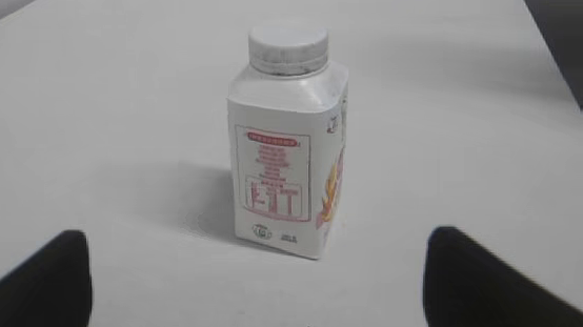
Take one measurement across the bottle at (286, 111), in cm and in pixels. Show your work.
Physical span ≈ 13.7 cm
Edges: (282, 250), (290, 24)
Apparent span = √((290 - 282)² + (250 - 24)²) = 226 px
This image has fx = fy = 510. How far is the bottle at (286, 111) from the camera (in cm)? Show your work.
Distance = focal length × physical span / apparent span = 510 × 13.7 / 226 = 30.9 cm
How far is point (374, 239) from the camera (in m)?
0.332
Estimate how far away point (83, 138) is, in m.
0.416
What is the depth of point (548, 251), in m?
0.330
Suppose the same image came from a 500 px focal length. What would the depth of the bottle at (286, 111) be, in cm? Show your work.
Distance = focal length × physical span / apparent span = 500 × 13.7 / 226 = 30.3 cm
